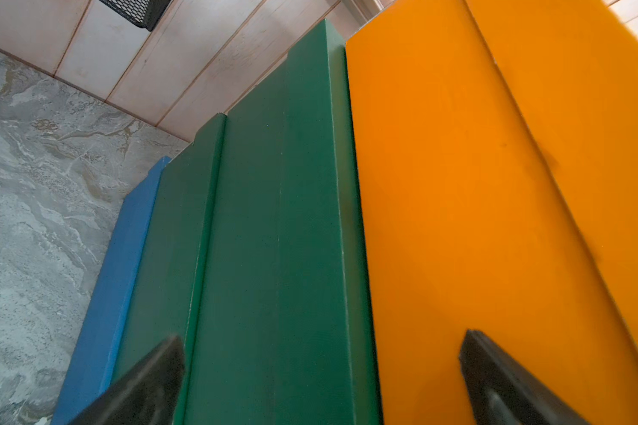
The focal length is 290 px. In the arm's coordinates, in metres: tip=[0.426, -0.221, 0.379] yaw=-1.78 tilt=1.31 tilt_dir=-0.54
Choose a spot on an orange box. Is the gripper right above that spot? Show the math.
Orange box: pixel (453, 209)
Where the gripper would land: (36, 403)
Error right in the image ≈ 0.027 m
Error up in the image ≈ 0.043 m
Image right, in the arm's axes = (cos(yaw), sin(yaw)) = (cos(-1.78), sin(-1.78)) = (-0.208, -0.978)
Image up, in the arm's axes = (-sin(yaw), cos(yaw)) = (0.978, -0.208)
Move = error right × image right + error up × image up = 0.027 × (-0.208, -0.978) + 0.043 × (0.978, -0.208) = (0.036, -0.035) m
Goal = tip + move = (0.426, -0.221) + (0.036, -0.035) = (0.462, -0.256) m
Distance to move = √(0.036² + (-0.035)²) = 0.050 m
Lined up (within 0.02 m)? 0.050 ≥ 0.02, so no
